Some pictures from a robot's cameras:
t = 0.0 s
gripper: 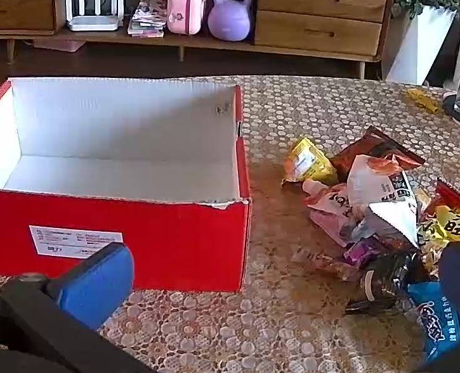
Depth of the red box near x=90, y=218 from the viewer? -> Roughly 36.0 centimeters from the viewpoint.
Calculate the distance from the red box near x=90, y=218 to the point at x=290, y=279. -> Straight line: 19.1 centimeters.
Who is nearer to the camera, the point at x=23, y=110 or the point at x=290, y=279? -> It's the point at x=290, y=279.
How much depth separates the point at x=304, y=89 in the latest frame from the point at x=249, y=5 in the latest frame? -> It's 99.7 centimeters deeper.
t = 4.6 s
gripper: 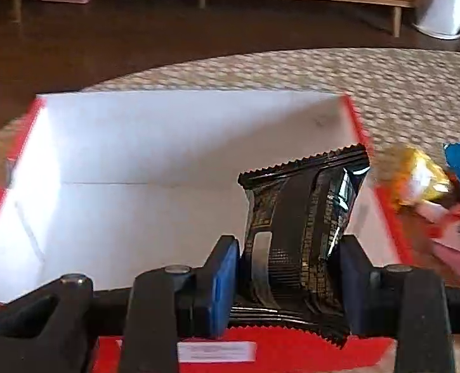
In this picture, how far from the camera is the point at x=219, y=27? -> About 172.9 centimeters from the camera.
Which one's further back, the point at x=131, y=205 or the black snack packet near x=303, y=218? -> The point at x=131, y=205, I'd say.
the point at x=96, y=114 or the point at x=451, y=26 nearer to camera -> Should be the point at x=96, y=114.
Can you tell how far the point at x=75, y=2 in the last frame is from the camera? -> Its depth is about 187.7 centimeters.
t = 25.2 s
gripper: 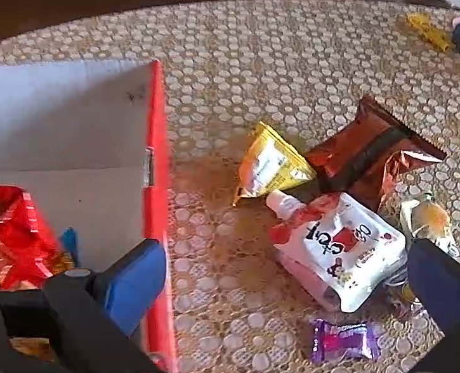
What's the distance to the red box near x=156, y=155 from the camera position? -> I'd say 29.0 centimeters.
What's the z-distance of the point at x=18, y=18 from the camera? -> I'd say 145.0 centimeters.
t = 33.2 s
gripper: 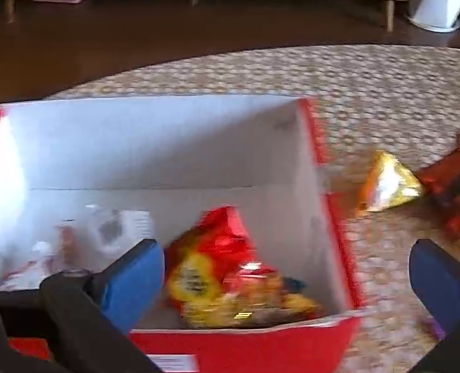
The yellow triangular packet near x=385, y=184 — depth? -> Approximately 42.7 centimeters.
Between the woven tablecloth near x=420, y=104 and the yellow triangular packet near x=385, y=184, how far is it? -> I'd say 20.0 centimeters.
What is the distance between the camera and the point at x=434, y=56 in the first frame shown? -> Depth: 197.3 centimeters.
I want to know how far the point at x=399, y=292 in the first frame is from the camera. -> It's roughly 38.7 centimeters from the lens.
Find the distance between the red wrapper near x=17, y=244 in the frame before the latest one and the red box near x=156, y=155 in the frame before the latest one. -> Straight line: 10.5 centimeters.
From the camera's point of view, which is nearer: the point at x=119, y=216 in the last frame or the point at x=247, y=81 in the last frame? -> The nearer one is the point at x=119, y=216 in the last frame.
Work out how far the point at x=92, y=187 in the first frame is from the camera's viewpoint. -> I'd say 53.1 centimeters.
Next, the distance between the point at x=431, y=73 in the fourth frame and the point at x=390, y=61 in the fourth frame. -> Looks like 6.3 centimeters.
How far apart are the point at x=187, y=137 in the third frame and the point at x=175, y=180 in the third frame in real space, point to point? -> Just about 5.0 centimeters.
